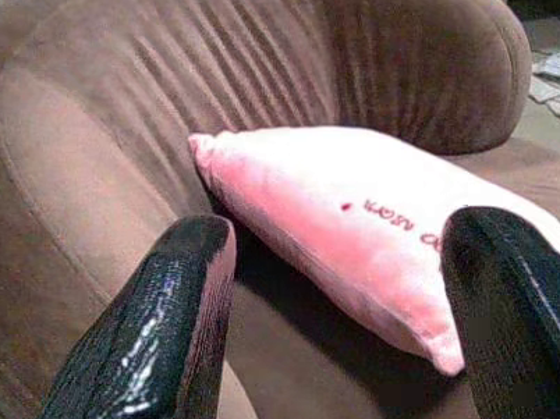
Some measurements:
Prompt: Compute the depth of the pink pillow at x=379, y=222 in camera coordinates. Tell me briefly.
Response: 502 millimetres.

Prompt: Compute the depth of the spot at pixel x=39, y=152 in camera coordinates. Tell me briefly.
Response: 452 millimetres.

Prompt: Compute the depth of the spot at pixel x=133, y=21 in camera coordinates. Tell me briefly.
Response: 625 millimetres.

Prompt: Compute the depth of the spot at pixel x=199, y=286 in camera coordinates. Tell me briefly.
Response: 73 millimetres.

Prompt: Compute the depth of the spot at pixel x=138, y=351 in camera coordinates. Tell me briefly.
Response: 64 millimetres.

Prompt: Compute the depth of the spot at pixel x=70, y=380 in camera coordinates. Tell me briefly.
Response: 63 millimetres.

